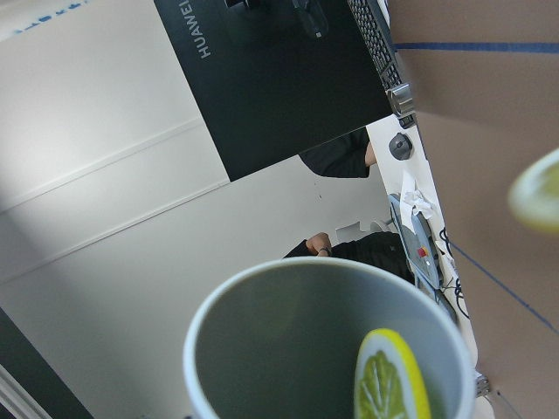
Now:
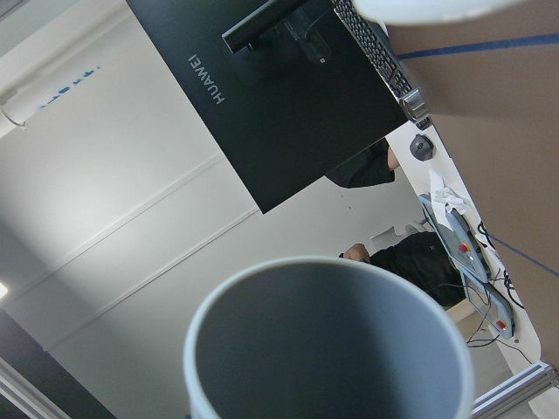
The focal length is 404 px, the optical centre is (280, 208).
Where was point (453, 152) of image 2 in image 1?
[431, 154]
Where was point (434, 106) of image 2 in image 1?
[421, 103]
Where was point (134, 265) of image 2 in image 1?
[92, 217]
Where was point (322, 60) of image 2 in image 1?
[318, 34]
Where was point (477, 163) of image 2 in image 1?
[452, 168]
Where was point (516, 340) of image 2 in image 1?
hidden
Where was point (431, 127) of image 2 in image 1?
[414, 126]
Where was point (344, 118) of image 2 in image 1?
[330, 98]
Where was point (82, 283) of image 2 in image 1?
[34, 226]
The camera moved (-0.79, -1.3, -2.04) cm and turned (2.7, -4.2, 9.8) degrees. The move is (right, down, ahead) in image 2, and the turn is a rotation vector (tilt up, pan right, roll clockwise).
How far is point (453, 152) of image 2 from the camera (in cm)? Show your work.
Match in image 1: (431, 154)
Lens distortion: small
Corrected for the turn = (431, 154) rotated by (-2.7, 4.2, -9.8) degrees = (454, 144)
Disparity in y = 144 - 152 = -8 px, too small to triangulate
Estimated depth ~ 71.9 cm
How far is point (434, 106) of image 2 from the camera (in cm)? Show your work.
Match in image 1: (421, 103)
Lens distortion: small
Corrected for the turn = (421, 103) rotated by (-2.7, 4.2, -9.8) degrees = (434, 95)
Disparity in y = 95 - 106 = -11 px
Pixels from centre = 95 - 208 = -113 px
Depth = (focal length * move down - pixels from centre * move ahead) / disparity = (404 * (-1.3) - (-113) * (-2.04)) / (-11) = (-525.2 - 230.52) / (-11) = -755.72 / (-11) = 68.7 cm
